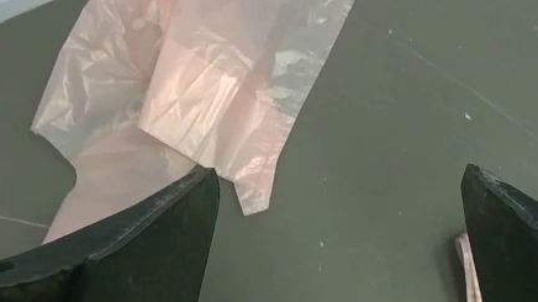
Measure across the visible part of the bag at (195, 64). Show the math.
Physical span: about 20.2 cm
Opposite edges: (79, 16), (300, 109)
Span in the image = sqrt((300 - 79)^2 + (109 - 16)^2) = 240 px
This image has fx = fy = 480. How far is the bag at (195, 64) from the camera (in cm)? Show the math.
Distance = focal length * physical span / span in the image = 480 * 20.2 / 240 = 40.4 cm
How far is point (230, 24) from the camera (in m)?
0.417
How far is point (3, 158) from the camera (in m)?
0.391
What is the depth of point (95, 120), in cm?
40.1
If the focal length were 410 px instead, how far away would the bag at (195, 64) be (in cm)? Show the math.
Distance = focal length * physical span / span in the image = 410 * 20.2 / 240 = 34.5 cm
